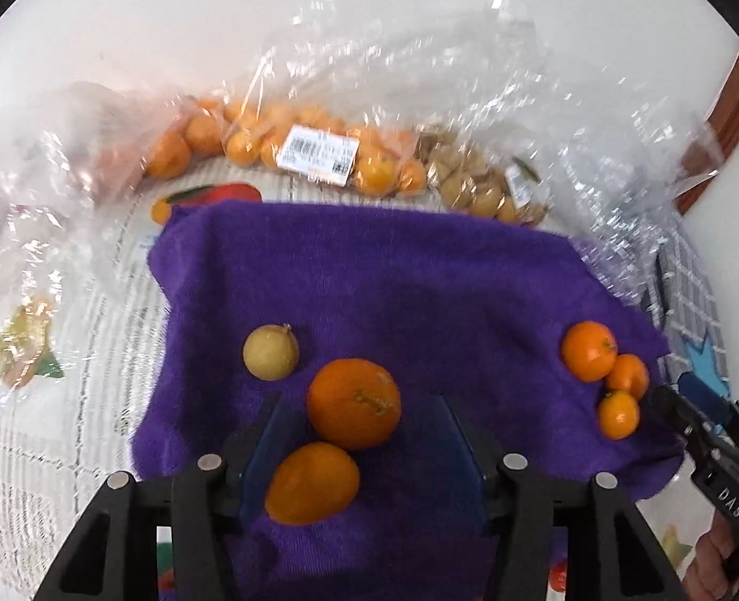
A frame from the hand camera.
The camera sees point column 315, row 393 at a depth of 13.1 cm.
Judging by eye, point column 267, row 340 is 13.9 cm from the camera.
Point column 444, row 58 sits deeper in the scene than point column 380, row 523, by 9.8 cm.
From point column 444, row 58 to point column 267, row 340 it is 27.1 cm.
From the camera's viewpoint, the farther of point column 443, row 287 and point column 395, row 579 is point column 443, row 287.
The range from the camera to point column 319, row 427 is 12.8 cm.
